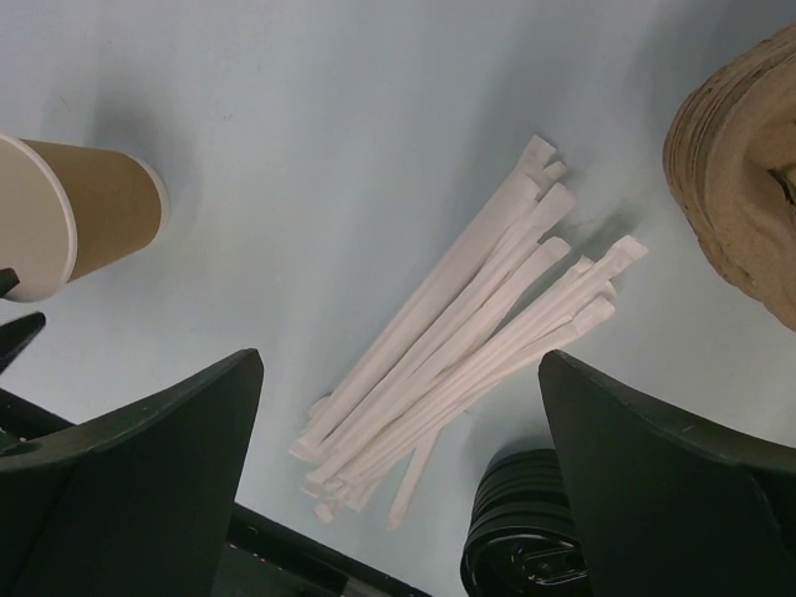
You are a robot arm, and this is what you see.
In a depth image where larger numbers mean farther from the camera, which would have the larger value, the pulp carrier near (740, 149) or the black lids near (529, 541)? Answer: The black lids
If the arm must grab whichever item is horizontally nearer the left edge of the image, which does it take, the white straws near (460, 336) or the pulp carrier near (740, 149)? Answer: The white straws
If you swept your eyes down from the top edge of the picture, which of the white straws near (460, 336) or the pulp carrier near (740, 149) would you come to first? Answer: The pulp carrier
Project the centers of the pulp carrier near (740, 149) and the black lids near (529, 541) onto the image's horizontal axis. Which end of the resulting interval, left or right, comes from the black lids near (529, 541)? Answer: Left
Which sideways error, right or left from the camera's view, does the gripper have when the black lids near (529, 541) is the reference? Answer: Left
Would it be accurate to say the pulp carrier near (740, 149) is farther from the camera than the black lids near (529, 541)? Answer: No
